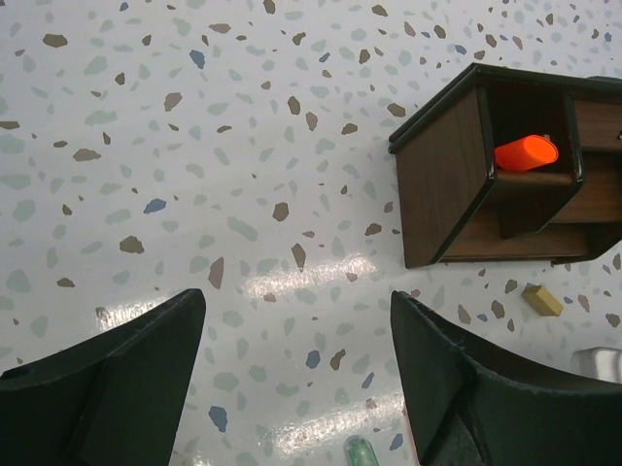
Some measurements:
How far past the fingertips, in the pointing direction, is the brown wooden organizer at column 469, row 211 in centimeters? Answer: About 11.7 cm.
Am I to the right of the tan eraser, meaning I should slide left? True or false? Answer: False.
quick check: the brown wooden organizer left or right of the tool tip Answer: Right.
How far should you strafe to line up with the orange highlighter in centimeters? Answer: Right 14.7 cm.
Is the gripper going to be short of the tan eraser even after moving 20 cm in the direction it points? True or false? Answer: False.
Guess how far the orange highlighter is from the lens. I need it in centimeters. Answer: About 24.4 cm.
